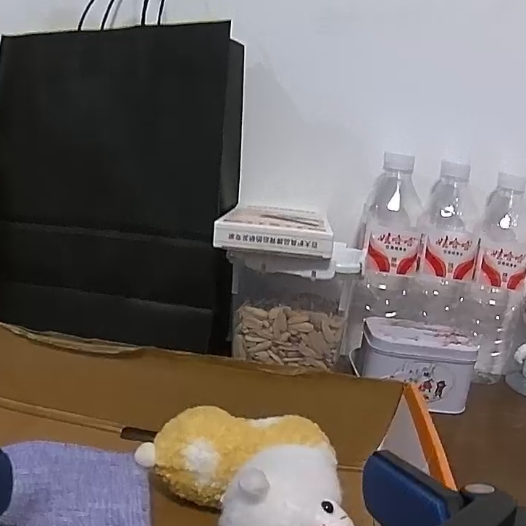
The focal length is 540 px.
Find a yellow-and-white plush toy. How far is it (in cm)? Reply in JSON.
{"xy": [202, 445], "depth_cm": 29.0}
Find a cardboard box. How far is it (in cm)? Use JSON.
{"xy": [53, 387], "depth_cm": 39.6}
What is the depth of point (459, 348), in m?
0.439
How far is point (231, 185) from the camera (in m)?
0.509
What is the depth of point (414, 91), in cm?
50.3
